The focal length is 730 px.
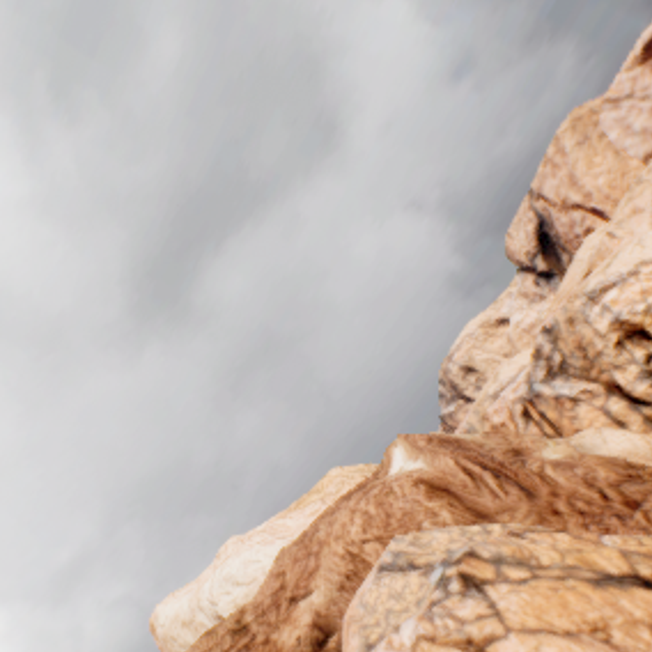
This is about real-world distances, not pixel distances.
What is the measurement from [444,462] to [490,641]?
10.2 metres

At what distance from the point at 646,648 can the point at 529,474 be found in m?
10.7

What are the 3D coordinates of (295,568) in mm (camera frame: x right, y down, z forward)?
(-1050, 7692, 22351)

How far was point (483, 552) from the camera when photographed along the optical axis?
15550 millimetres

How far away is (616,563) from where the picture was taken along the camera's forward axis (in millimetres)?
15699

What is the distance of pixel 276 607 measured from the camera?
21.8 meters

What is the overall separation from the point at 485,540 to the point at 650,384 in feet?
105

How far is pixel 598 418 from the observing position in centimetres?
4805

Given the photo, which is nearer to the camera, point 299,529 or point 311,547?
point 311,547

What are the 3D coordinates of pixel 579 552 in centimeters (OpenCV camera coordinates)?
(532, 494, 1593)

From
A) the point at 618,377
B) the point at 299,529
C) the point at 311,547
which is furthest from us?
the point at 618,377

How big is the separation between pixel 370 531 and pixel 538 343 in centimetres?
3649

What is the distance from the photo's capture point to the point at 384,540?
20702mm

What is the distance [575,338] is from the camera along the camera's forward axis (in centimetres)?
5066

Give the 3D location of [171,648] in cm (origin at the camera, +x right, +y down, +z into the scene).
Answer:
(-846, 1757, 3739)

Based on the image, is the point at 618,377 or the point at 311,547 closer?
the point at 311,547

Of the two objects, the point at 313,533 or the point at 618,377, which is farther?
the point at 618,377

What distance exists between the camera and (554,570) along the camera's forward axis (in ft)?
49.8

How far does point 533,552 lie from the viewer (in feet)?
51.7

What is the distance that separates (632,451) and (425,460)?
9.90 meters

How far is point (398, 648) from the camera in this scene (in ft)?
45.6

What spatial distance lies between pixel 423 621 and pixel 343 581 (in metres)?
6.42

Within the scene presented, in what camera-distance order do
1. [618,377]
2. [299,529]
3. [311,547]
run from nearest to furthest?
[311,547]
[299,529]
[618,377]
